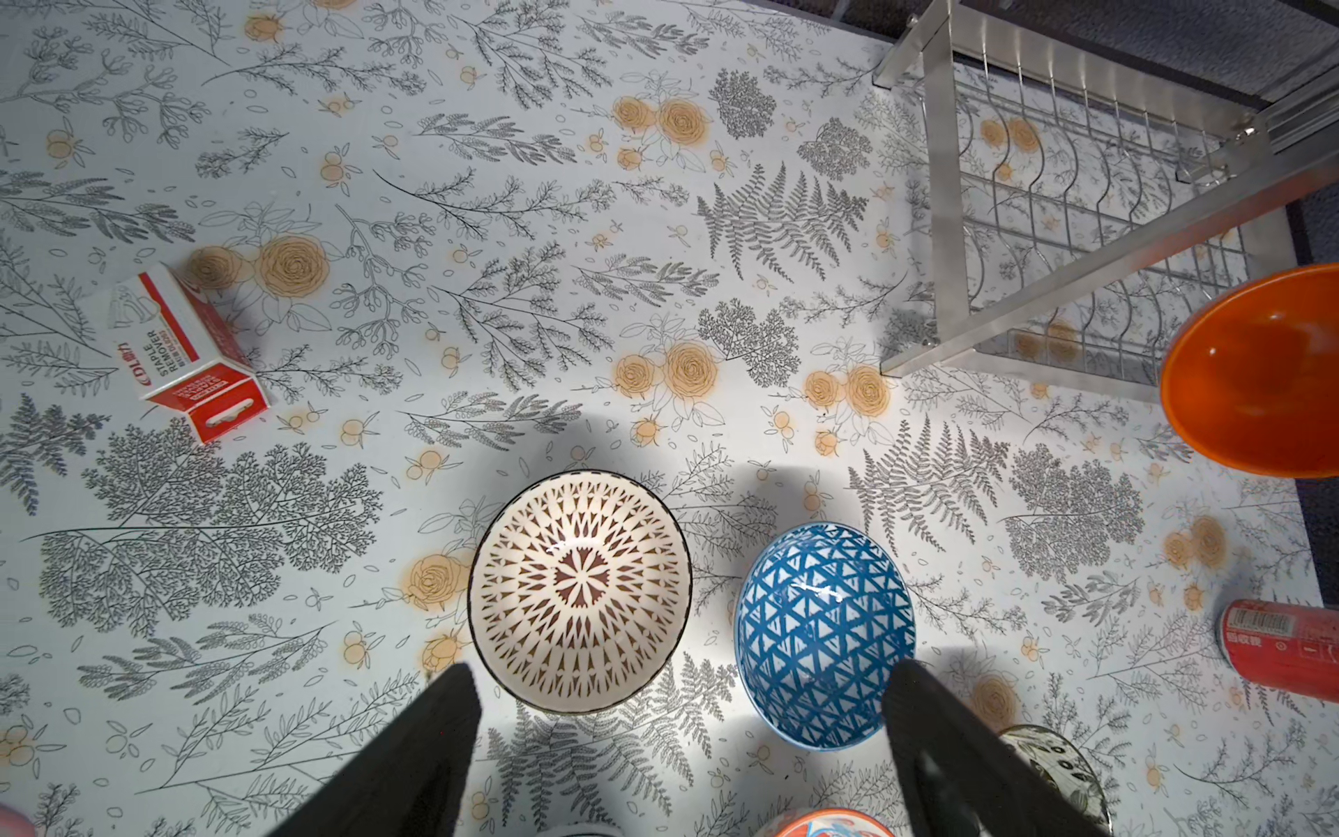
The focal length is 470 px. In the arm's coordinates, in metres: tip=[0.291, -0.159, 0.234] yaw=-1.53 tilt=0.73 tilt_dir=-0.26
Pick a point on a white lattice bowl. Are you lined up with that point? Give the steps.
White lattice bowl: at (581, 592)
Where the gripper would land if it went straight down: (589, 580)
Error right in the image ≈ -0.004 m
Error up in the image ≈ -0.007 m
Image right, in the arm's axes = (cos(yaw), sin(yaw)) = (cos(-1.53), sin(-1.53)) = (0.041, -0.999)
Image up, in the arm's axes = (-sin(yaw), cos(yaw)) = (0.999, 0.041)
Move = error right · image right + error up · image up = -0.004 · (0.041, -0.999) + (-0.007) · (0.999, 0.041) = (-0.007, 0.004) m
Goal = tip + move = (0.291, -0.159) + (-0.007, 0.004) = (0.284, -0.155) m
Length of the move = √((-0.007)² + 0.004²) = 0.008 m
Lined up (within 0.02 m)? 0.008 < 0.02, so yes
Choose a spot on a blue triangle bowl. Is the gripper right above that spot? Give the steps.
Blue triangle bowl: at (823, 635)
Where the gripper would land if it went straight down: (589, 580)
Error right in the image ≈ 0.159 m
Error up in the image ≈ -0.037 m
Image right, in the arm's axes = (cos(yaw), sin(yaw)) = (cos(-1.53), sin(-1.53)) = (0.041, -0.999)
Image up, in the arm's axes = (-sin(yaw), cos(yaw)) = (0.999, 0.041)
Move = error right · image right + error up · image up = 0.159 · (0.041, -0.999) + (-0.037) · (0.999, 0.041) = (-0.030, -0.160) m
Goal = tip + move = (0.291, -0.159) + (-0.030, -0.160) = (0.261, -0.319) m
Length of the move = √((-0.030)² + (-0.160)²) = 0.163 m
Lined up (within 0.02 m)? 0.163 ≥ 0.02, so no
